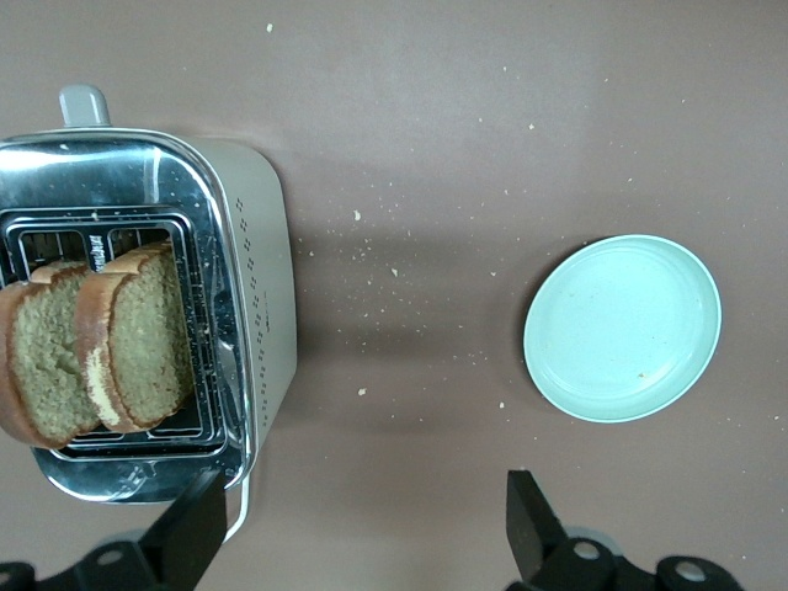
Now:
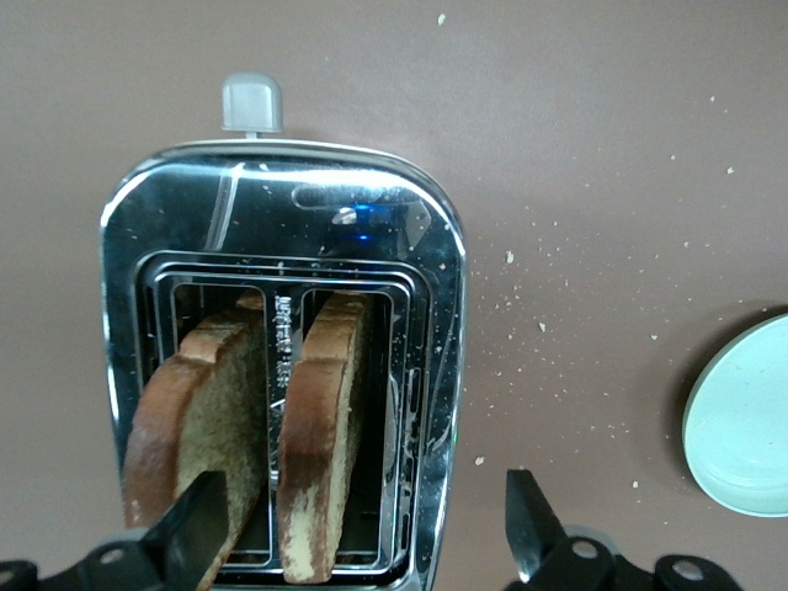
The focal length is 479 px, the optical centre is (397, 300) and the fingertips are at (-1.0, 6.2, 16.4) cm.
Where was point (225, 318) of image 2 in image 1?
[73, 259]
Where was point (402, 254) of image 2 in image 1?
[167, 198]
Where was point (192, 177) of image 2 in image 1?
[18, 157]
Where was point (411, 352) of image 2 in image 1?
[192, 270]
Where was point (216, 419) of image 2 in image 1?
[56, 323]
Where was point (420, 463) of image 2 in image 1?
[213, 351]
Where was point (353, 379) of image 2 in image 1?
[167, 297]
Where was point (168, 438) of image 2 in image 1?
[3, 326]
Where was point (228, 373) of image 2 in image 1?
[68, 294]
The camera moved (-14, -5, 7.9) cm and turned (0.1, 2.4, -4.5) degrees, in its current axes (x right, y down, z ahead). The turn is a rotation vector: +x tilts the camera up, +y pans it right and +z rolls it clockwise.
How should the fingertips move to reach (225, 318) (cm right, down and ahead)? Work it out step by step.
Same point in image 1: (73, 259)
Lens distortion: small
With the camera's turn undone = (73, 259) rotated by (-0.1, -2.4, 4.5) degrees = (47, 232)
Shift in x = 47 - 225 = -178 px
Pixels from centre = 47 - 397 = -350 px
Depth = (focal length × move right - pixels from centre × move ahead) / shift = (479 × (-14) - (-350) × 7.9) / (-178) = (-6706 - (-2765)) / (-178) = -3941 / (-178) = 22.1 cm
Right of the camera = (x - centre x) × depth / focal length = (225 - 397) × 22.1 / 479 = -7.9 cm
Down from the camera = (y - centre y) × depth / focal length = (318 - 300) × 22.1 / 479 = 0.8 cm
From the fingertips = (right, down, depth) - fingertips = (-7.9, 0.8, 22.1) - (-1.0, 6.2, 16.4) = (-6.9, -5.4, 5.7) cm
Between the fingers? no
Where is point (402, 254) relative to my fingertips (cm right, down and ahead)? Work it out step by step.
Same point in image 1: (167, 198)
Lens distortion: small
With the camera's turn undone = (167, 198) rotated by (-0.1, -2.4, 4.5) degrees = (151, 178)
Shift in x = 151 - 402 = -251 px
Pixels from centre = 151 - 397 = -246 px
Depth = (focal length × move right - pixels from centre × move ahead) / shift = (479 × (-14) - (-246) × 7.9) / (-251) = (-6706 - (-1943.4)) / (-251) = -4762.6 / (-251) = 19.0 cm
Right of the camera = (x - centre x) × depth / focal length = (402 - 397) × 19.0 / 479 = 0.2 cm
Down from the camera = (y - centre y) × depth / focal length = (254 - 300) × 19.0 / 479 = -1.8 cm
From the fingertips = (right, down, depth) - fingertips = (0.2, -1.8, 19.0) - (-1.0, 6.2, 16.4) = (1.2, -8.0, 2.6) cm
Between the fingers? no
